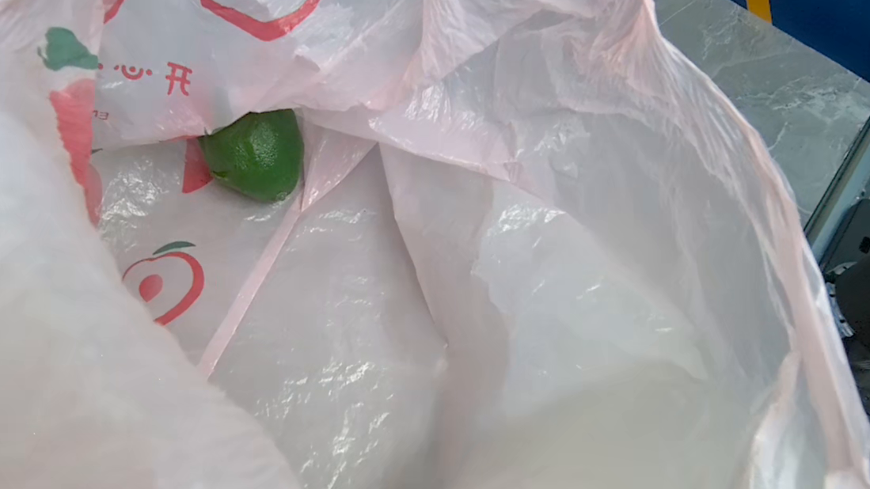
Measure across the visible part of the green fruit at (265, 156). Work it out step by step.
True size ≈ 5.9 cm
Endpoints: (210, 173), (302, 145)
Apparent size = √((302 − 210)² + (173 − 145)²) = 96 px
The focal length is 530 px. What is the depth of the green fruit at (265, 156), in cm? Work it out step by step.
Depth = focal length × true size / apparent size = 530 × 5.9 / 96 = 32.6 cm
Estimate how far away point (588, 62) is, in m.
0.200
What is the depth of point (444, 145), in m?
0.273
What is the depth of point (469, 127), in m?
0.263
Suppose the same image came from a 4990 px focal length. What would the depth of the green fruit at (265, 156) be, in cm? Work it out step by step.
Depth = focal length × true size / apparent size = 4990 × 5.9 / 96 = 306.7 cm
